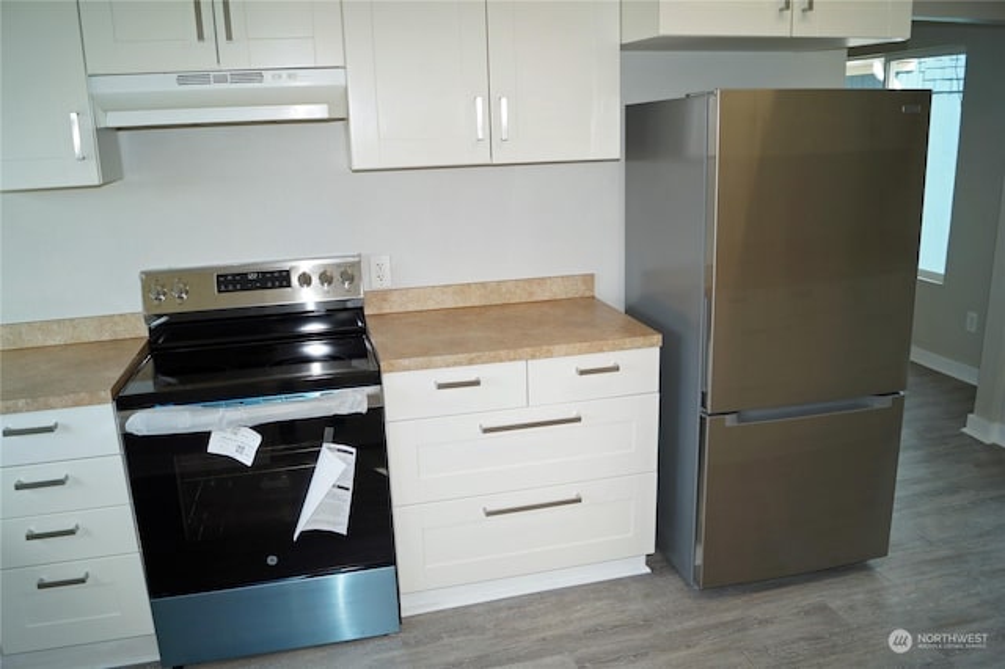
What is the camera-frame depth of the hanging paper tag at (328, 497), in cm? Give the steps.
Opposite edges: (333, 443), (321, 531)
Real span across the line of sight ≈ 25.6 cm
Span in pixels = sqrt((333 - 321)^2 + (531 - 443)^2) = 89 px
Focal length ≈ 760 px
Distance from the camera = focal length * real span / span in pixels = 760 * 25.6 / 89 = 218.6 cm
